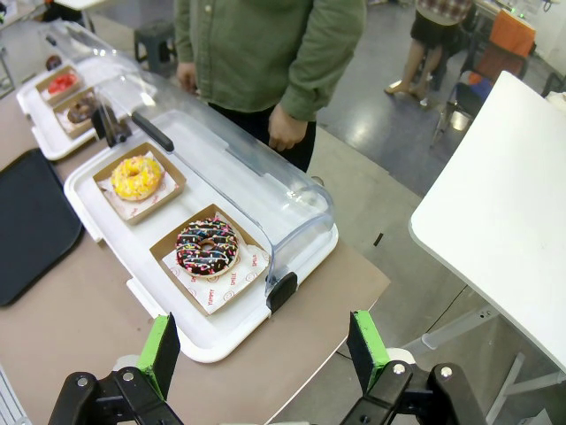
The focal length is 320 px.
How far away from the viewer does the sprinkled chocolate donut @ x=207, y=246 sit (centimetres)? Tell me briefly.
I'd say 45.9 cm.
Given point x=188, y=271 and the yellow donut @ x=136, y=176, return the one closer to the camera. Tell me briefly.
Point x=188, y=271 is the nearer one.
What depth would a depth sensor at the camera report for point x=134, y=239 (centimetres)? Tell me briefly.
It's roughly 49.2 cm from the lens.
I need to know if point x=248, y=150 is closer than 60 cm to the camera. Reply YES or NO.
YES.
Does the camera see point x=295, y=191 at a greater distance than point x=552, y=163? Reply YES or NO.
NO.
